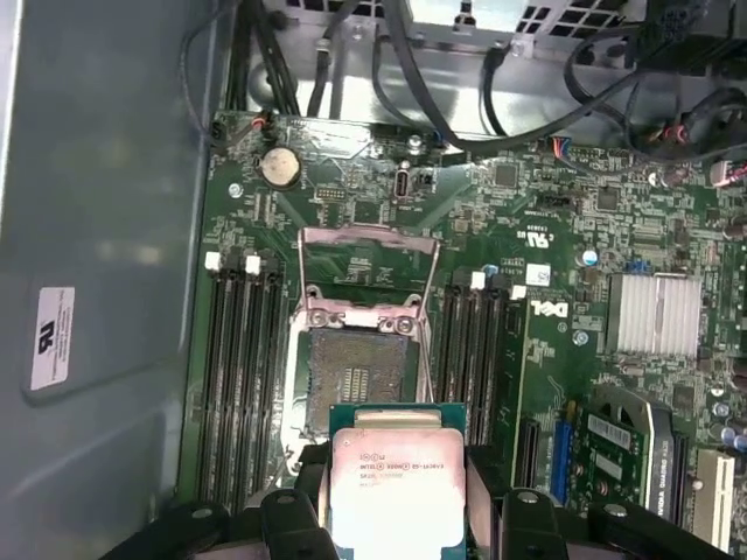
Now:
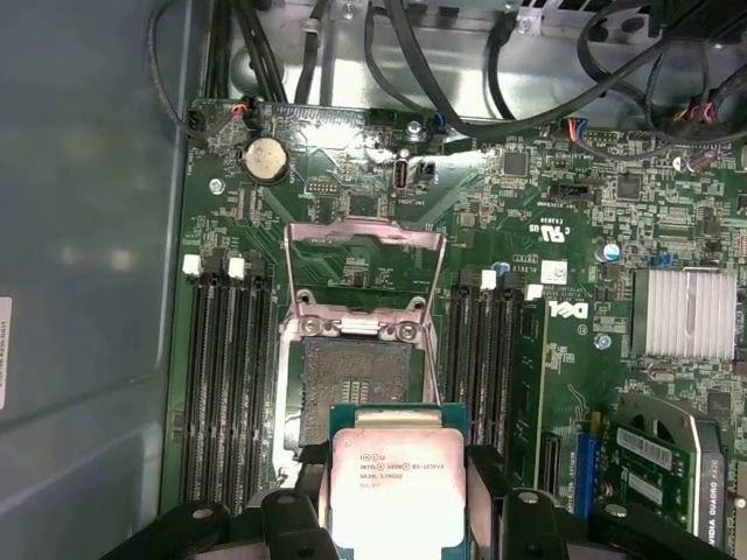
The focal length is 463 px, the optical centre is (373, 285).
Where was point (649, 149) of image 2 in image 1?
[627, 165]
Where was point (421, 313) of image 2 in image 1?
[417, 309]
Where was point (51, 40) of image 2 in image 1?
[111, 72]
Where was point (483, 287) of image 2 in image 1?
[473, 287]
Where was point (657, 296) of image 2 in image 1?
[630, 299]
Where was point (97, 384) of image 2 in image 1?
[133, 364]
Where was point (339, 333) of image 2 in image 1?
[342, 325]
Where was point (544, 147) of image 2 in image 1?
[532, 161]
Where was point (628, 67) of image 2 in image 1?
[609, 91]
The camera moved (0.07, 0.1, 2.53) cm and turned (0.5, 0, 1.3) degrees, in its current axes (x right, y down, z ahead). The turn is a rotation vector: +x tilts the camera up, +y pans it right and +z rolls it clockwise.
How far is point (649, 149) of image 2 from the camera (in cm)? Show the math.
In image 1: (627, 165)
Lens distortion: small
With the camera's turn undone = (627, 165) rotated by (-0.5, 0, -1.3) degrees = (624, 164)
Parallax in x = 624 - 649 = -25 px
Pixels from centre = 624 - 373 = 251 px
Depth = (focal length * move right - pixels from centre * move ahead) / parallax = (463 * 0.07 - 251 * 2.53) / (-25) = (32.41 - 635.03) / (-25) = -602.62 / (-25) = 24.1 cm
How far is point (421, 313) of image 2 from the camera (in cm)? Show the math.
In image 1: (417, 309)
Lens distortion: small
With the camera's turn undone = (417, 309) rotated by (-0.5, 0, -1.3) degrees = (418, 312)
Parallax in x = 418 - 421 = -3 px, too small to triangulate
Depth ≈ 21.4 cm
